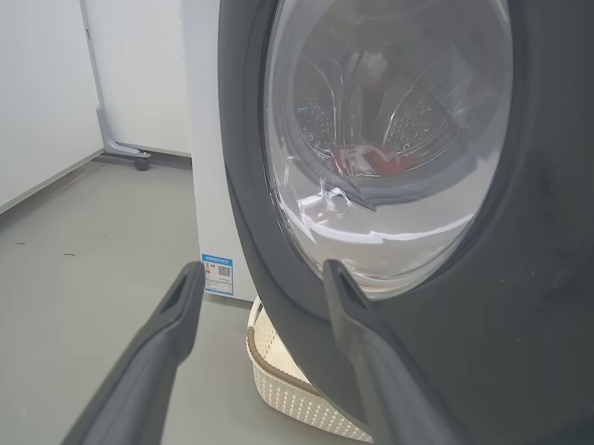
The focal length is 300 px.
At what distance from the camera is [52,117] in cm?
86.6

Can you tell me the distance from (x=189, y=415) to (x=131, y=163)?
2.931ft

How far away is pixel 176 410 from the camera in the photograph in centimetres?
43.4

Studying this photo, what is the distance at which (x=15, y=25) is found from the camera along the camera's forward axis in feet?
2.290

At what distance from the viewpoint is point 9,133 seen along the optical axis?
0.735m

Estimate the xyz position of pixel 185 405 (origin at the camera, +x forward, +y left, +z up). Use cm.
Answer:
(44.5, 17.5, -29.0)

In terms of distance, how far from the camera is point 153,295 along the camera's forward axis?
0.581 meters

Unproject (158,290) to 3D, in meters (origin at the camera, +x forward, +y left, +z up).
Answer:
(0.594, 0.286, -0.141)

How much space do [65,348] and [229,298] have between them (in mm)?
314

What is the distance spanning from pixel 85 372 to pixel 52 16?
99.9 cm

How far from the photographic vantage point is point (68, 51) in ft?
2.880

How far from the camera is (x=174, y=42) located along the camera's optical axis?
92.7cm

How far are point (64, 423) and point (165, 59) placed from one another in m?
1.014

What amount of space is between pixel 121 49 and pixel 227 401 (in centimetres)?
110.9

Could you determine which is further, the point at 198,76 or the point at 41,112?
the point at 41,112

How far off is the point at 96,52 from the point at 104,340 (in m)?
1.001

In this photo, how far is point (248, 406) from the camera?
47.9cm

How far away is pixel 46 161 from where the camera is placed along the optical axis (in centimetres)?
86.3

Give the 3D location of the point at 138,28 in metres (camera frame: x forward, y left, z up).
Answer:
(0.918, 0.502, 0.622)
